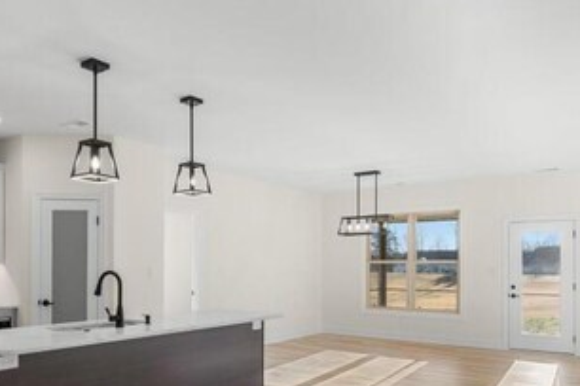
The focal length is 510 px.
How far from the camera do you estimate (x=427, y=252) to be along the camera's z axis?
8.93 metres

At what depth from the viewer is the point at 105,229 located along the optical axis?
18.7 ft

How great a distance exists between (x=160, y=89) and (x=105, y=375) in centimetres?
229

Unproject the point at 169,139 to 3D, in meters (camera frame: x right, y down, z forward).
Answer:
(-1.35, -0.56, 5.86)

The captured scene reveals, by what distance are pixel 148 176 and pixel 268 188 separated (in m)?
3.05

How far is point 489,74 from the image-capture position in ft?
13.0

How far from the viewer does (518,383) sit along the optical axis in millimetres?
5556

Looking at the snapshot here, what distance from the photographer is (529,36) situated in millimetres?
3327

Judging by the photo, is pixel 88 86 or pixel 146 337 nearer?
pixel 146 337

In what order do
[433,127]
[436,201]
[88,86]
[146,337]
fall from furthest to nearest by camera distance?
[436,201] > [433,127] > [88,86] > [146,337]

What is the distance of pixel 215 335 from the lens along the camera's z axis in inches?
165

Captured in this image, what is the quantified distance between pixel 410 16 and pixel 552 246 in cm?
600

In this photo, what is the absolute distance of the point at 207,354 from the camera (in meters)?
4.09

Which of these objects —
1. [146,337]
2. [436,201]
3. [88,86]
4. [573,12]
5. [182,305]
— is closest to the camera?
[573,12]

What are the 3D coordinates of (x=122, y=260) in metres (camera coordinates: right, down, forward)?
(-1.90, 0.79, 5.71)

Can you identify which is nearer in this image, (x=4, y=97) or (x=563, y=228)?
(x=4, y=97)

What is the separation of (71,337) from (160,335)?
75 cm

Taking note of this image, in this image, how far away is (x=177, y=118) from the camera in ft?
16.7

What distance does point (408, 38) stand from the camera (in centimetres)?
335

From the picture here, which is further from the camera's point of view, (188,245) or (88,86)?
(188,245)

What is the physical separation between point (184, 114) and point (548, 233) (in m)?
5.85

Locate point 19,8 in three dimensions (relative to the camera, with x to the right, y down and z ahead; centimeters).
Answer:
(-149, -99, 301)

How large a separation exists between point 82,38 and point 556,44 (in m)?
3.01
